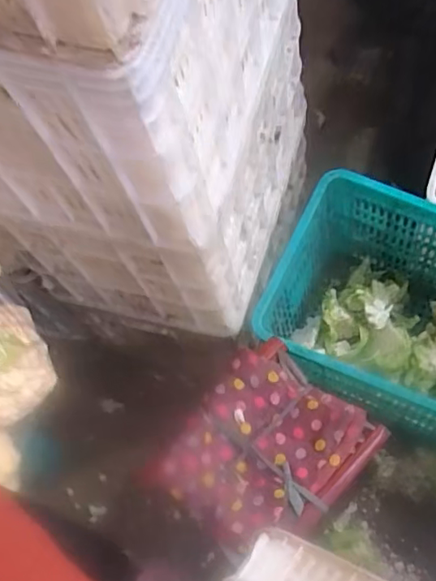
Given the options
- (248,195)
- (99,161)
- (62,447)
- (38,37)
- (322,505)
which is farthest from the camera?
(62,447)

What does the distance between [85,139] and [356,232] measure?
669 mm

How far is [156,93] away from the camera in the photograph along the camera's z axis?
55.2cm

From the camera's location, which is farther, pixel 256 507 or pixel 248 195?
pixel 248 195

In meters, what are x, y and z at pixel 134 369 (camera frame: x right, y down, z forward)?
(-0.167, 0.172, 1.182)

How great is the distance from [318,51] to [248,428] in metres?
1.113

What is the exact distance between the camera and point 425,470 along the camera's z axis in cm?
100.2

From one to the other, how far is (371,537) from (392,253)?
1.907 feet

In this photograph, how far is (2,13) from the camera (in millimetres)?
519

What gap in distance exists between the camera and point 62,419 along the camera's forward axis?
1170 millimetres

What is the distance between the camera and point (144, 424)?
44.17 inches

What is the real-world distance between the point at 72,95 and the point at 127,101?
0.048 metres

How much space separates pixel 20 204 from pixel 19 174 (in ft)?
0.220

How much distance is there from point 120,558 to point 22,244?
23.74 inches

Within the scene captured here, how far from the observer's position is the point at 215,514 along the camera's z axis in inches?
30.54

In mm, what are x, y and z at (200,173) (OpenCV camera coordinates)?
(-13, -123, 691)

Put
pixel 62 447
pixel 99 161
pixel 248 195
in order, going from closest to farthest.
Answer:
pixel 99 161
pixel 248 195
pixel 62 447

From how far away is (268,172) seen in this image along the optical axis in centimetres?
97.3

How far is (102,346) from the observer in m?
1.210

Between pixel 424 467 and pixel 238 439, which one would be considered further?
pixel 424 467

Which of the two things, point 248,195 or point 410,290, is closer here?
point 248,195

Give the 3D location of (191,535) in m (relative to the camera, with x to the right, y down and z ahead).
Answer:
(-0.057, 0.486, 1.044)

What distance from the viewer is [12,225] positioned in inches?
32.07
